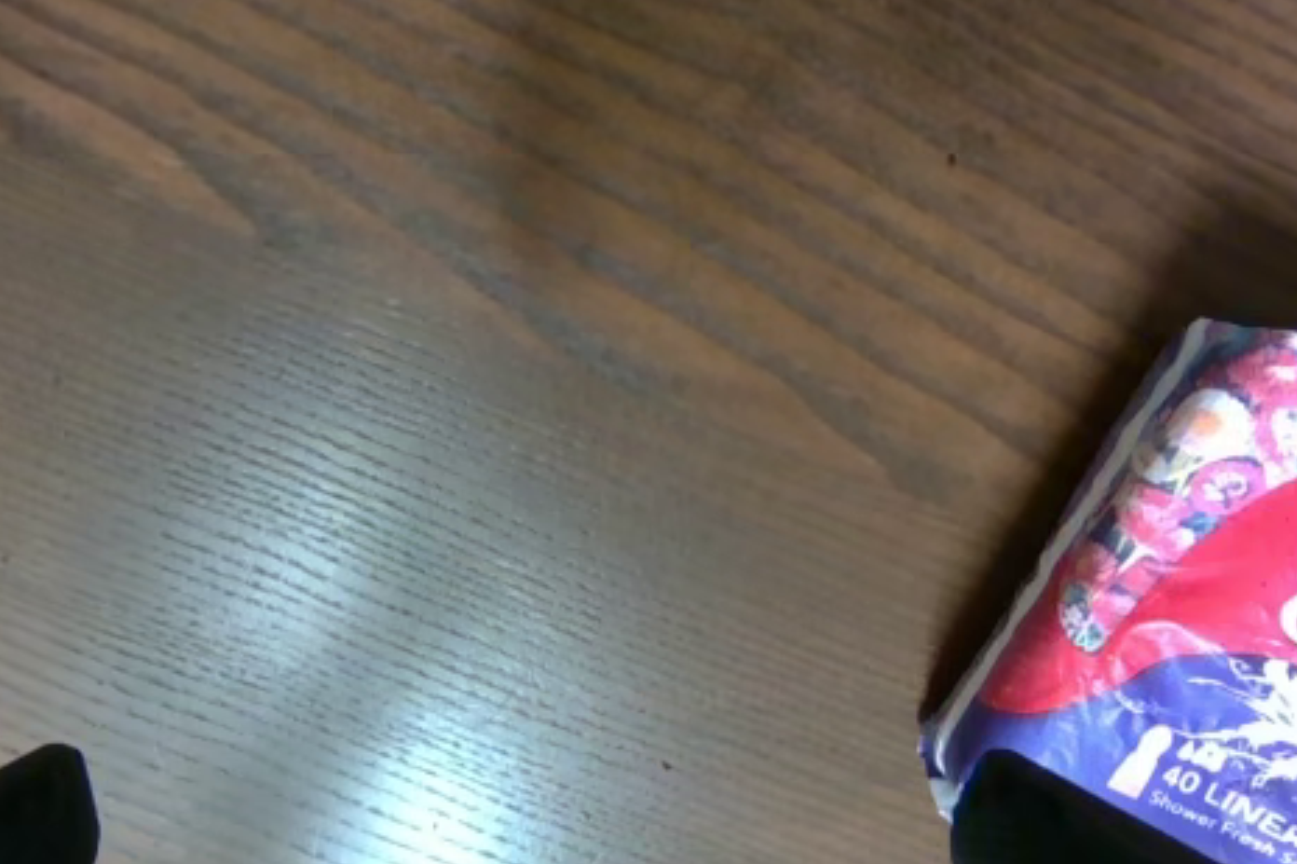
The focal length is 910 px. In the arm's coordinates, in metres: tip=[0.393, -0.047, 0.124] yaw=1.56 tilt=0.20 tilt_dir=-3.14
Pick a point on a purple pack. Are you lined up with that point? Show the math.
Purple pack: at (1239, 591)
Going straight down, the gripper lands at: (513, 482)
Offset right in the picture ~ 0.136 m
Offset up in the picture ~ -0.005 m
Picture right, in the arm's axes = (cos(yaw), sin(yaw)) = (cos(1.56), sin(1.56)) = (0.011, 1.000)
Picture up, in the arm's axes = (-sin(yaw), cos(yaw)) = (-1.000, 0.011)
Move = offset right * picture right + offset up * picture up = 0.136 * (0.011, 1.000) + (-0.005) * (-1.000, 0.011) = (0.006, 0.136) m
Goal = tip + move = (0.393, -0.047) + (0.006, 0.136) = (0.399, 0.089) m
Length of the move = sqrt(0.006**2 + 0.136**2) = 0.136 m
Lined up (within 0.02 m)? 0.136 >= 0.02, so no
